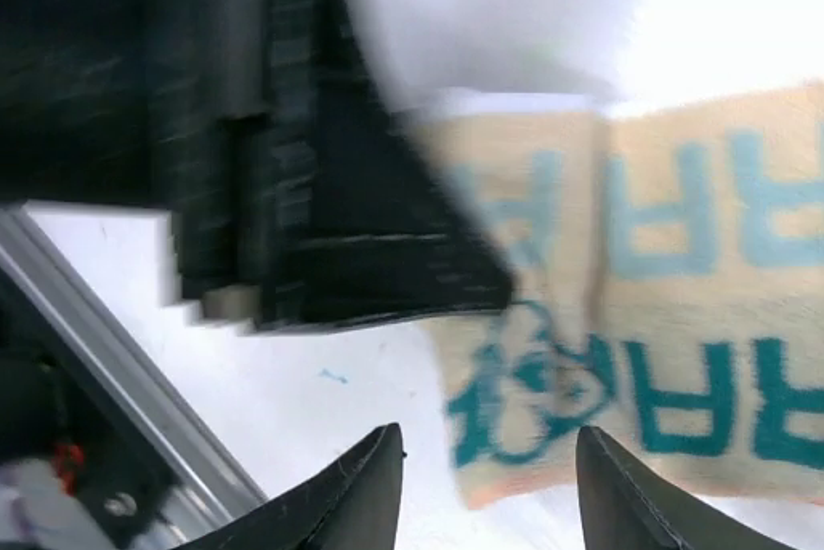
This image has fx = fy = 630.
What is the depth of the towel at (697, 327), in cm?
20.5
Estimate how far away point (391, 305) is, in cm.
17.8
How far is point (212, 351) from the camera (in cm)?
32.5
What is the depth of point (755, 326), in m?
0.197
